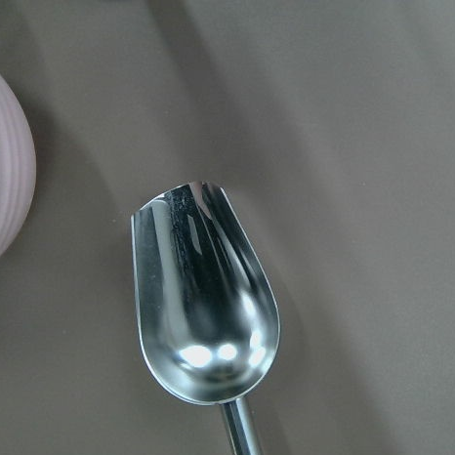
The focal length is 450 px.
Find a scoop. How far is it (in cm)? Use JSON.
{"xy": [206, 308], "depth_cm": 30.3}
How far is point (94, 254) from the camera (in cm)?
34.1
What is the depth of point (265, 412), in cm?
33.5
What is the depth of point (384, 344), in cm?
31.5
